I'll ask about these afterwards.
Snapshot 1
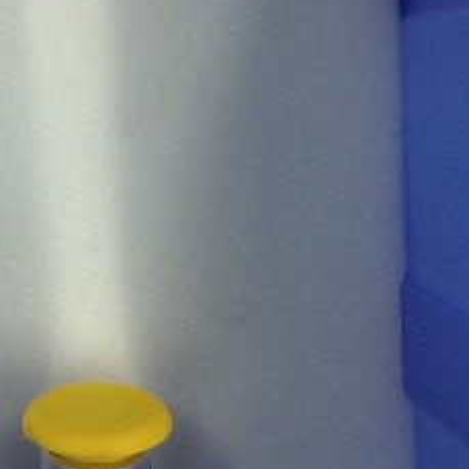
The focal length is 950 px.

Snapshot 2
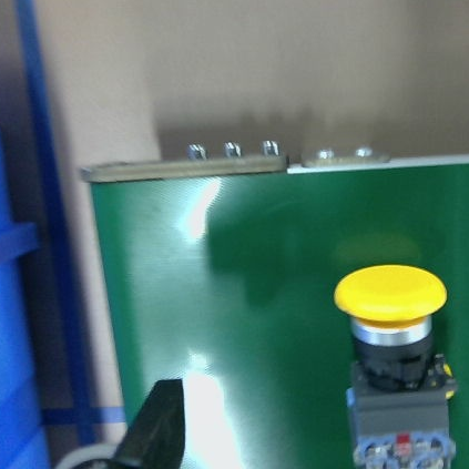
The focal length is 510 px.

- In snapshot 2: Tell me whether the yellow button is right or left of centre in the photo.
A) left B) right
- B
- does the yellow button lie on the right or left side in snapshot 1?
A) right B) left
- B
